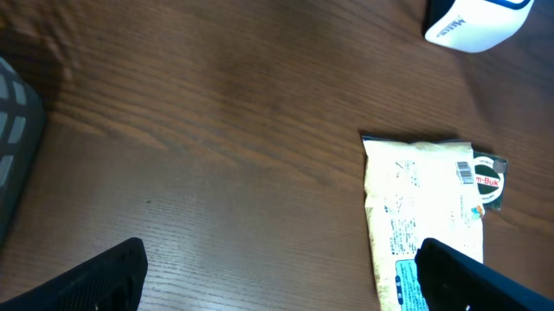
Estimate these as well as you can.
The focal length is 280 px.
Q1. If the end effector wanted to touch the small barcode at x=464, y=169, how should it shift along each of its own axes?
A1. right 0.198 m, down 0.072 m, forward 0.191 m

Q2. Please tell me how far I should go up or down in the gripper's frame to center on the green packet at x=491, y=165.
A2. down 0.083 m

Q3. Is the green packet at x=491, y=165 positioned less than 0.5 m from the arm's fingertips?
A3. yes

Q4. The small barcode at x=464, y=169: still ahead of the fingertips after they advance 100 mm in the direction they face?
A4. yes

